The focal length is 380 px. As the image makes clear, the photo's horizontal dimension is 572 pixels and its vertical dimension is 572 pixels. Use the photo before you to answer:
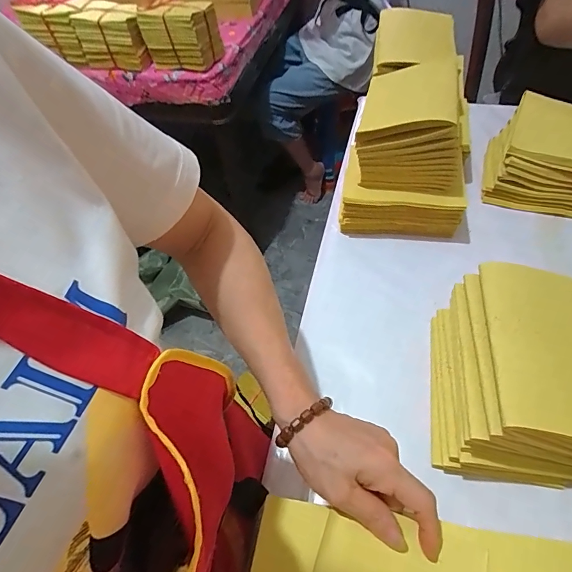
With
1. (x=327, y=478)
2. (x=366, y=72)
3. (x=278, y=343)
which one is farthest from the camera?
(x=366, y=72)

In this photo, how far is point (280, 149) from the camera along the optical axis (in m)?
1.587

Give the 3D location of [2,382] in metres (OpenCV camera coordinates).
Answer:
(-0.102, 0.035, 0.152)

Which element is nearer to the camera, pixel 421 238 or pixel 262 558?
pixel 262 558

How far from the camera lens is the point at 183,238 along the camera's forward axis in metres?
0.340

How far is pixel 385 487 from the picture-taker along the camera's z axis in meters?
0.255

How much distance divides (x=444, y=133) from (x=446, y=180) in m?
0.070

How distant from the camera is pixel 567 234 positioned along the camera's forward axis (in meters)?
0.504

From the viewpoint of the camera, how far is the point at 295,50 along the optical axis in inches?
57.95

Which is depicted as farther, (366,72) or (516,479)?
(366,72)

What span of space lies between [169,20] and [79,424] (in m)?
1.110

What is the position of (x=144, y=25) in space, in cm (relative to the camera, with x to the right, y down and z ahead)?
(-35.7, -67.2, 100.4)

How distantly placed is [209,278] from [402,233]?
30.7 cm

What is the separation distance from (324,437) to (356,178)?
0.343 metres

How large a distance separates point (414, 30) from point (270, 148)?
1.033 meters

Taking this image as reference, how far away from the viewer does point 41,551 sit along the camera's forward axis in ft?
0.475

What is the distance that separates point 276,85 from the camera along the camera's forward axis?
1.422 metres

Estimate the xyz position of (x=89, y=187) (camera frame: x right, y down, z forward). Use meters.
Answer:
(-0.103, -0.053, 0.214)

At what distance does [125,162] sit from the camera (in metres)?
0.248

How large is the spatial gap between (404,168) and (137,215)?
0.329 m

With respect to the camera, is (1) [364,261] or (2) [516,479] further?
(1) [364,261]

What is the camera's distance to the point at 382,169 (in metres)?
0.472

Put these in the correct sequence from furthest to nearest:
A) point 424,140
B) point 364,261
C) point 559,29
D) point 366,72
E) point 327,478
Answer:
point 366,72 > point 559,29 > point 364,261 > point 424,140 > point 327,478
